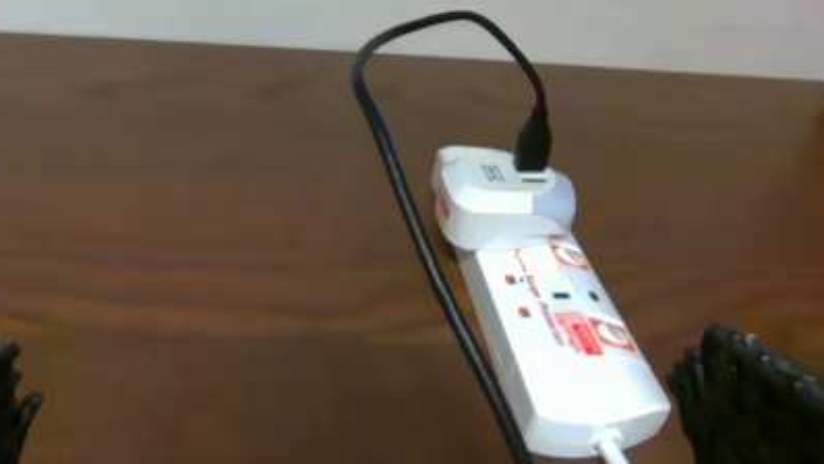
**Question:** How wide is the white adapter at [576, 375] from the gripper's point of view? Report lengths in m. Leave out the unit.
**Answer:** 0.063

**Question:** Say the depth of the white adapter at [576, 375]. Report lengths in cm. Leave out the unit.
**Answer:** 28.1

